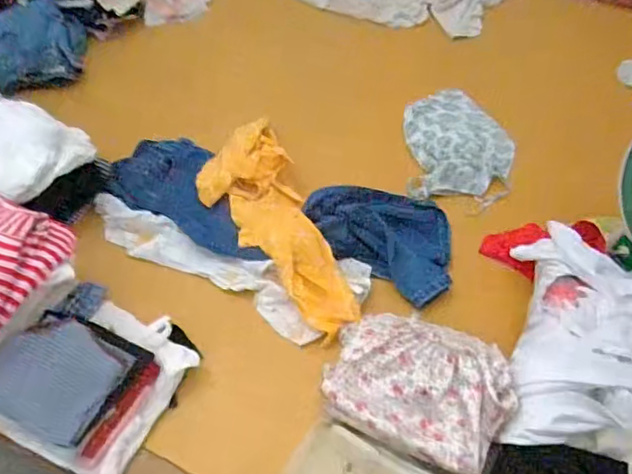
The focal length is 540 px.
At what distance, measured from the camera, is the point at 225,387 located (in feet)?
2.966

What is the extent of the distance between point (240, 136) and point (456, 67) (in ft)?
2.361

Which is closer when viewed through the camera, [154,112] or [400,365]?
[400,365]

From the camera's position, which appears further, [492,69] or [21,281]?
[492,69]

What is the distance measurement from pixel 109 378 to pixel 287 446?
29.8cm

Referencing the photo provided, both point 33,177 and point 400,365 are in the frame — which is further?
point 33,177

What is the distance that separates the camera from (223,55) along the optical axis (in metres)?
1.499

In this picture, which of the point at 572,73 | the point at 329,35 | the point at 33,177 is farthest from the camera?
the point at 329,35

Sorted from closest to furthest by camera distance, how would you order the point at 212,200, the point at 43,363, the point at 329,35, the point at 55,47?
the point at 43,363 → the point at 212,200 → the point at 55,47 → the point at 329,35

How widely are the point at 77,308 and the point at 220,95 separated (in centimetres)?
83.5

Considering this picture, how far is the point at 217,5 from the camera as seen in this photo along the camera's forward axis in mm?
1454

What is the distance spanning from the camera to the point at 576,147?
1386mm

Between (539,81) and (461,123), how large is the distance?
0.368 metres

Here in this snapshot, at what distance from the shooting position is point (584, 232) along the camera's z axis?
3.213 feet

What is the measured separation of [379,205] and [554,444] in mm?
473

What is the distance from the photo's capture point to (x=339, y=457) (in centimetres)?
78.0

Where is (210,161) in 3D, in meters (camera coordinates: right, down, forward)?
(-0.212, -0.153, 1.080)

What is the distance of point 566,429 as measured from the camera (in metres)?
0.747

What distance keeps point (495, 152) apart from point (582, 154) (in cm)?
37.5

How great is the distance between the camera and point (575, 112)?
137.7cm

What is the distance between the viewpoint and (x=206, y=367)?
93.1 centimetres

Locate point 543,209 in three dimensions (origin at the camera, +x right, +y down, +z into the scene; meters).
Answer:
(0.619, -0.074, 1.460)

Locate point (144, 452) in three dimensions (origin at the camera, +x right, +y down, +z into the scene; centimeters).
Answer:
(-25.2, 31.6, 78.9)
